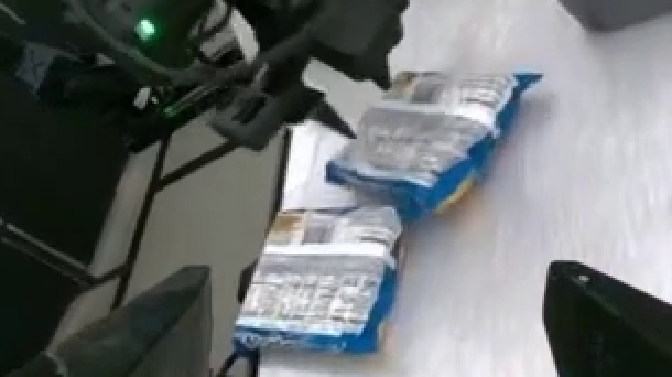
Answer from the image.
The image puts point column 29, row 316 at a depth of 2418 mm.
Measured from the camera, point column 410, row 250 is 473 mm away.
The distance from the camera to point column 199, row 210 is 2358 mm.
In this image, the depth of point column 664, row 188 is roughly 378 mm.
From the camera's viewpoint, the closer of point column 300, row 184 and point column 274, row 334 is point column 274, row 334.
Relative to the camera, point column 243, row 219 sits at a depth of 2145 mm.
